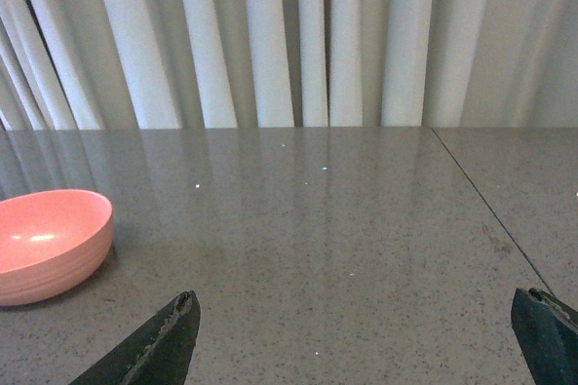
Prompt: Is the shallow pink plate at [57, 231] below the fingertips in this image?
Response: no

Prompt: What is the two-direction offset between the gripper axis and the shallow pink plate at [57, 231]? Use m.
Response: left: 0.260, down: 0.136

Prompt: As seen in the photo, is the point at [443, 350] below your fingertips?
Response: yes

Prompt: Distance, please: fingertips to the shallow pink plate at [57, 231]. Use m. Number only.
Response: 0.380

